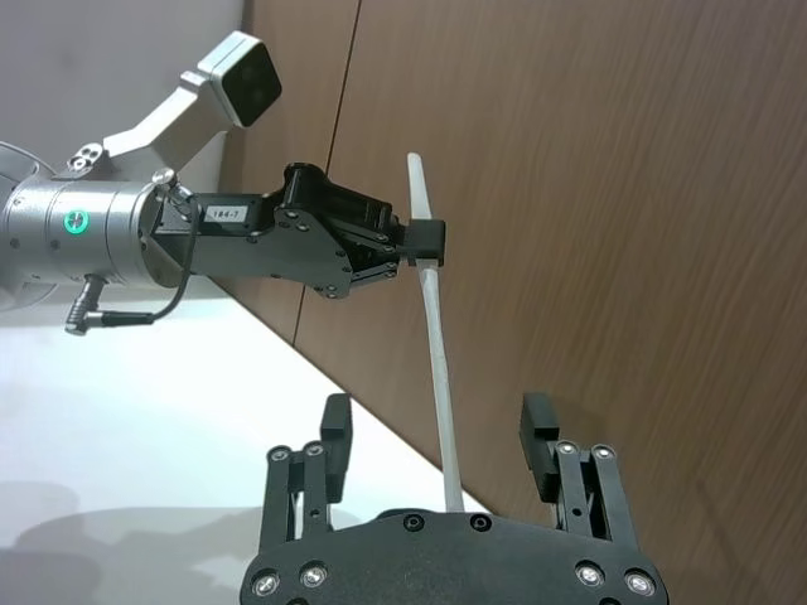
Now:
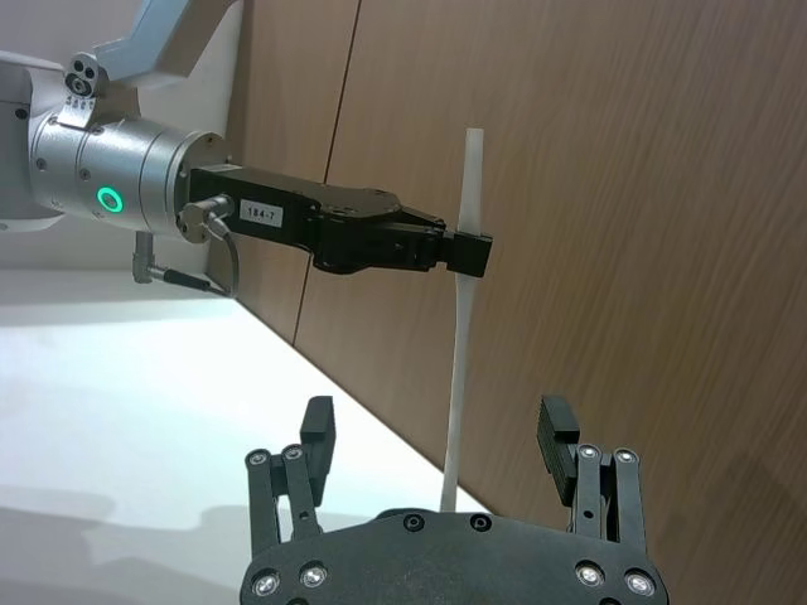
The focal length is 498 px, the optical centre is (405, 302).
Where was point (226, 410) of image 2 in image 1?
[226, 410]
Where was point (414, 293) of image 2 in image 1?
[414, 293]
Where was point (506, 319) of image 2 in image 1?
[506, 319]
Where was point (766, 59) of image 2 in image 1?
[765, 60]
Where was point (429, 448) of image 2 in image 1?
[429, 448]
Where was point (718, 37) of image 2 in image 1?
[717, 38]
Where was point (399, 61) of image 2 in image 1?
[399, 62]
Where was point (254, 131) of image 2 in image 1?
[253, 132]
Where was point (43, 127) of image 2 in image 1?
moved
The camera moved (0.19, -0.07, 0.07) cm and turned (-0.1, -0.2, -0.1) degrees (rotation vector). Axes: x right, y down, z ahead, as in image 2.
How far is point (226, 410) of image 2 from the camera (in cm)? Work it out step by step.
Same point in image 1: (226, 410)
Lens distortion: small
Without the rotation = (226, 410) rotated by (0.1, 0.2, 0.1) degrees = (228, 409)
Disparity in x = 228 - 226 = 2 px, too small to triangulate
Depth by eye ≈ 56.1 cm
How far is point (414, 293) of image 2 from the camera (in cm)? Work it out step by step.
Same point in image 1: (414, 293)
Lens distortion: small
Without the rotation = (414, 293) rotated by (0.1, 0.2, 0.1) degrees = (416, 292)
Disparity in x = 416 - 414 = 2 px, too small to triangulate
Depth by eye ≈ 57.5 cm
